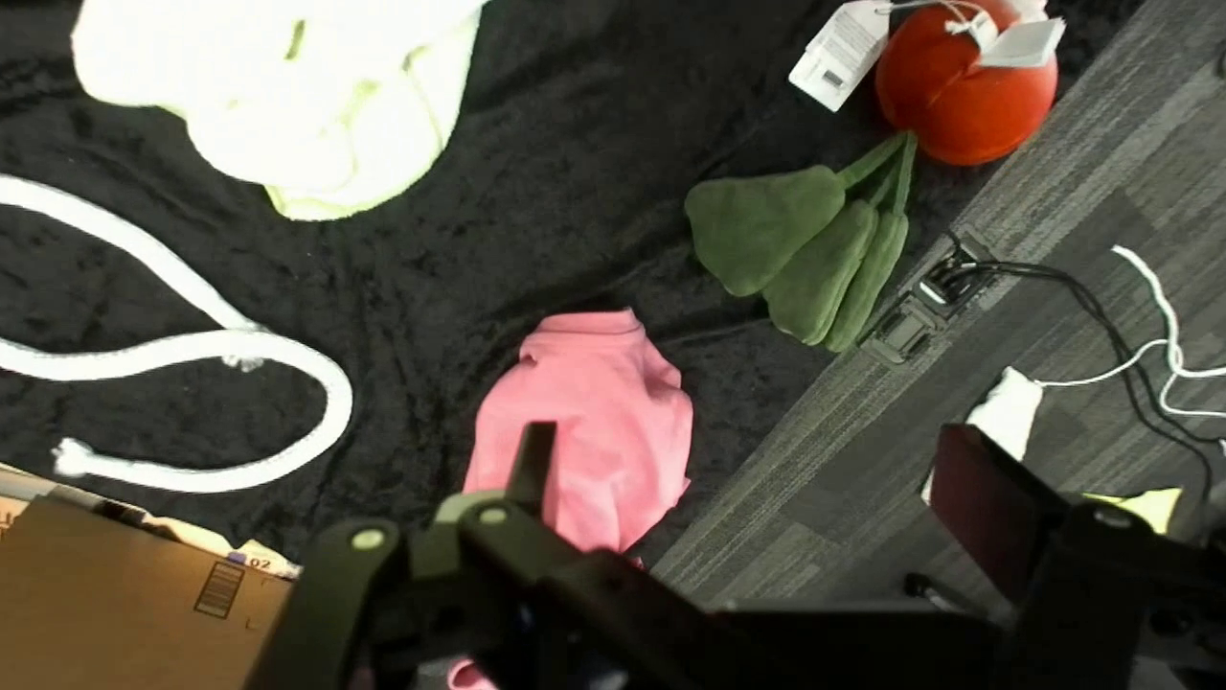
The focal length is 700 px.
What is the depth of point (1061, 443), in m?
1.695
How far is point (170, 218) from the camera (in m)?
0.364
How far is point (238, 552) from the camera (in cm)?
92.5
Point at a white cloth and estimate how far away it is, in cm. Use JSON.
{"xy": [312, 84], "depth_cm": 30.4}
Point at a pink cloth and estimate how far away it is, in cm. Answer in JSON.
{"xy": [594, 381], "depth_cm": 38.2}
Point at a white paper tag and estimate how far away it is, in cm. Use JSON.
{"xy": [1023, 49], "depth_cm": 28.9}
